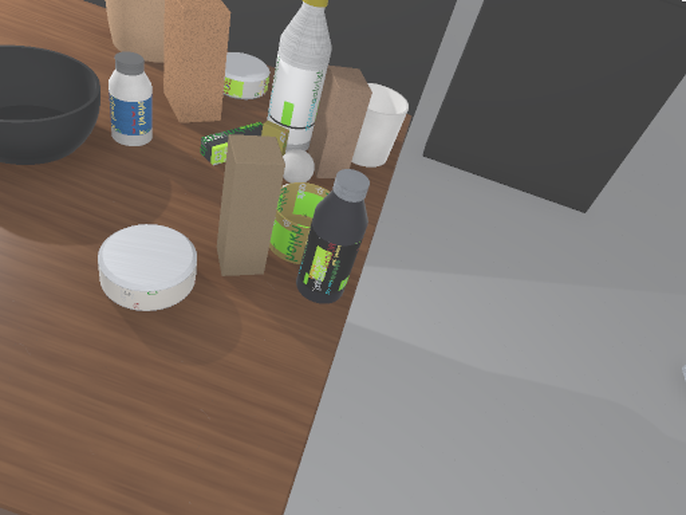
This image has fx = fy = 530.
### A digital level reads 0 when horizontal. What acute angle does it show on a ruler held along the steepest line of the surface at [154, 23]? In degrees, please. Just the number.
87

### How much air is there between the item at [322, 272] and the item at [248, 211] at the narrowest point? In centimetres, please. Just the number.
3.4

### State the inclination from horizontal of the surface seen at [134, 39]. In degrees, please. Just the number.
84

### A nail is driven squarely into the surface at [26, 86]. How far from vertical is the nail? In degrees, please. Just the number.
65

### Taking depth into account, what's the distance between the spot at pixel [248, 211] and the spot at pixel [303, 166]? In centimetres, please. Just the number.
17.7

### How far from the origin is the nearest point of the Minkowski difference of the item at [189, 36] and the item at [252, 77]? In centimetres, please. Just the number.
1.9

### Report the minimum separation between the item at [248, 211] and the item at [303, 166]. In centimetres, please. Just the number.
11.3

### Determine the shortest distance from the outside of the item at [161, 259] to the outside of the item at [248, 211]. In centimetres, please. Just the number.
2.5

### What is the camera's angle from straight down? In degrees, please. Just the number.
48

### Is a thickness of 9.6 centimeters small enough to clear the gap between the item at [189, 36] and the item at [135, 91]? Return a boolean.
false

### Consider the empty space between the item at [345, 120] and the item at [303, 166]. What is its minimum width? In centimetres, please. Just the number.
1.0

